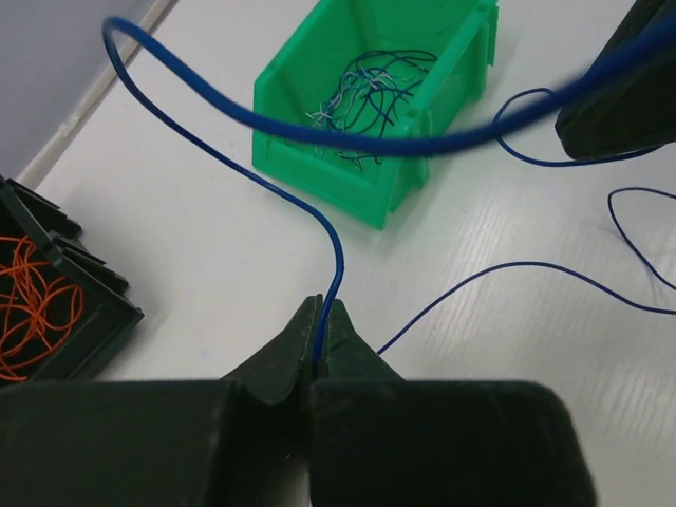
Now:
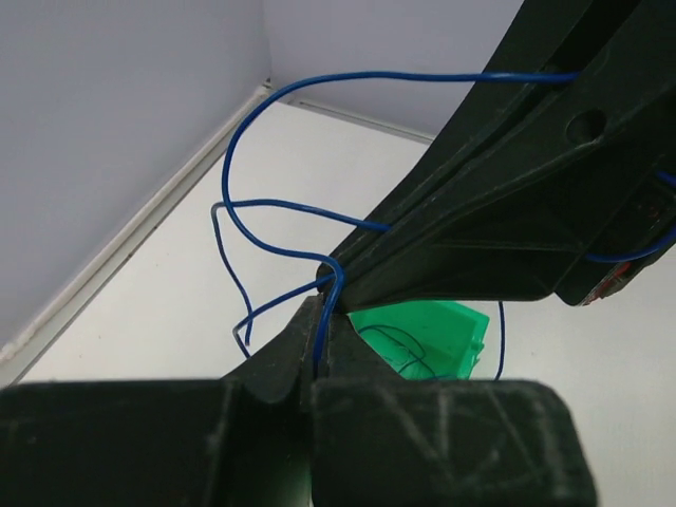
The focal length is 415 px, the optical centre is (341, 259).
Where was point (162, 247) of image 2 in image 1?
[178, 21]
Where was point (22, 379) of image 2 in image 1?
[70, 146]
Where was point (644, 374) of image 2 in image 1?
out of view
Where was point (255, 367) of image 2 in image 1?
on the gripper
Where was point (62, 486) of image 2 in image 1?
on the gripper
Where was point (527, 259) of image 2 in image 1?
moved
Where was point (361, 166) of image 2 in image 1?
out of view
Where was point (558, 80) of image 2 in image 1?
moved
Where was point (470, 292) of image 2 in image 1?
moved
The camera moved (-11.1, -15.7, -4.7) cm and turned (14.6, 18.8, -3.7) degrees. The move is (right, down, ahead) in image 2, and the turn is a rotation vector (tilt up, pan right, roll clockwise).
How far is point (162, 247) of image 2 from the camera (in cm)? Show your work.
In image 1: (178, 21)
Lens distortion: small
Corrected for the turn = (178, 21) rotated by (-14.6, -18.8, 3.7) degrees = (39, 101)
Disparity in y = 101 - 247 = -146 px
Pixels from centre = 101 - 259 = -158 px
Depth = (focal length * move down - pixels from centre * move ahead) / disparity = (415 * (-15.7) - (-158) * (-4.7)) / (-146) = (-6515.5 - 742.6) / (-146) = -7258.1 / (-146) = 49.7 cm
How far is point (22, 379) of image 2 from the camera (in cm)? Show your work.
In image 1: (70, 146)
Lens distortion: small
Corrected for the turn = (70, 146) rotated by (-14.6, -18.8, 3.7) degrees = (-156, 209)
Disparity in x = -156 - 22 = -178 px
Pixels from centre = -156 - 341 = -497 px
Depth = (focal length * move right - pixels from centre * move ahead) / disparity = (415 * (-11.1) - (-497) * (-4.7)) / (-178) = (-4606.5 - 2335.9) / (-178) = -6942.4 / (-178) = 39.0 cm
